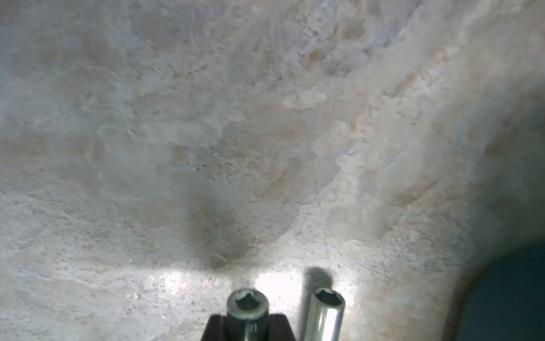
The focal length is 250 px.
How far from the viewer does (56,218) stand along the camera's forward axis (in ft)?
0.33

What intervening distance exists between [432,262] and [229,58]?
0.13 m

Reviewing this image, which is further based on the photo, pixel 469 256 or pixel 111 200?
pixel 469 256

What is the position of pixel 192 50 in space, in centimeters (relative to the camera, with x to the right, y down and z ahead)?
(-3.2, -4.4, 9.8)

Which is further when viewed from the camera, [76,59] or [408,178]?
[408,178]

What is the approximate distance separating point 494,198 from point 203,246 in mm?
134

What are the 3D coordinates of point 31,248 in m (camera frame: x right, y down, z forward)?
(-0.109, 0.033, 0.100)

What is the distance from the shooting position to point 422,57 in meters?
0.11

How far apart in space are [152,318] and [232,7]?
0.435 feet

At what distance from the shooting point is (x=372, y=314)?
12.6 cm

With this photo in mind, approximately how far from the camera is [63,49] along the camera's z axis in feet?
0.30

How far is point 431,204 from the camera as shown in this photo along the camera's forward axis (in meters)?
0.12

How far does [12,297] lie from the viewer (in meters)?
0.10

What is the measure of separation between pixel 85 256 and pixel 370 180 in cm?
13.2

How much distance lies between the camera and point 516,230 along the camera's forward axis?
12.7 cm

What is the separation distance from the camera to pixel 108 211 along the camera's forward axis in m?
0.10

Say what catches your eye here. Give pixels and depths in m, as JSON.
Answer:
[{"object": "loose socket", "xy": [323, 329], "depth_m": 0.109}, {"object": "bench", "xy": [88, 152], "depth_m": 0.098}]
